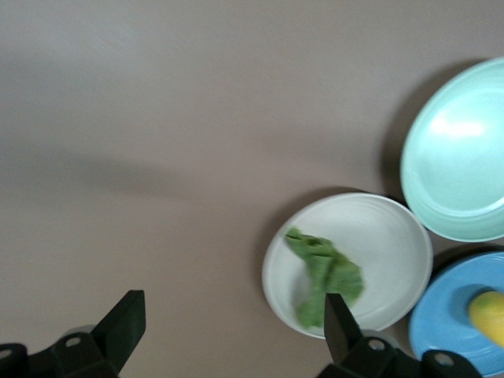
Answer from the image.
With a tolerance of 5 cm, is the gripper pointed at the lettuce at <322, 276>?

no

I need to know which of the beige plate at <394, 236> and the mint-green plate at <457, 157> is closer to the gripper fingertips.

The beige plate is nearer.

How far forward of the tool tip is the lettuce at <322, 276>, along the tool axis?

About 19.1 cm along the axis.

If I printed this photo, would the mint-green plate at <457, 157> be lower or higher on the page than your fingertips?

In the photo, the mint-green plate at <457, 157> appears higher than the fingertips.

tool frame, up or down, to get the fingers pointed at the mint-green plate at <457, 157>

Go up.

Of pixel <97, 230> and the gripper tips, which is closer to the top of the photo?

Pixel <97, 230> is closer to the top edge than the gripper tips.

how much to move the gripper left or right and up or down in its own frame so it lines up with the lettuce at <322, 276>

Move 9.0 cm to the right and 5.3 cm down.

